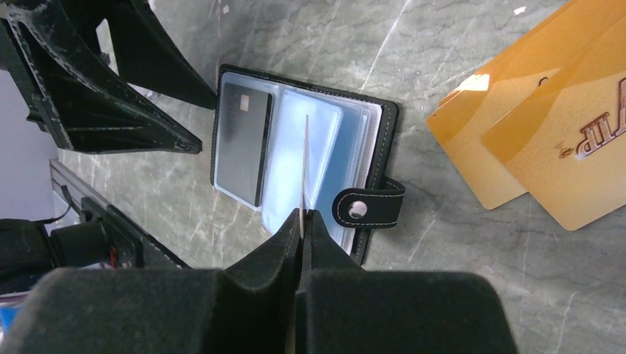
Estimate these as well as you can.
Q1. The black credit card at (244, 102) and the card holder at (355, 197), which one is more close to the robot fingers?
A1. The card holder.

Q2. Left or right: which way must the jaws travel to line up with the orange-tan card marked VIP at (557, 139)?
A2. Right.

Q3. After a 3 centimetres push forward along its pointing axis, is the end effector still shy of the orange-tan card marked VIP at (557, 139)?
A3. Nope.

